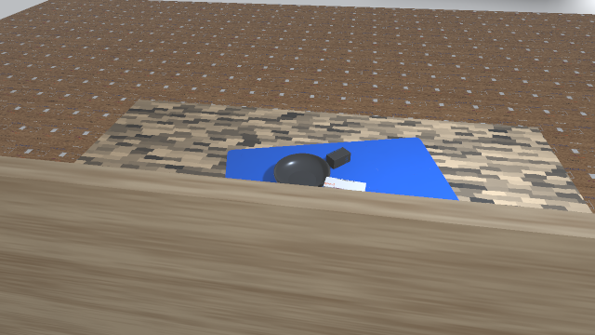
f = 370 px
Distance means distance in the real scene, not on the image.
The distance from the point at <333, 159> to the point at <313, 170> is 0.064 m.
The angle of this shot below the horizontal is 39°.
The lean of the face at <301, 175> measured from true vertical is 89°.
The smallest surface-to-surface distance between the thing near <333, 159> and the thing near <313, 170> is 0.026 m.
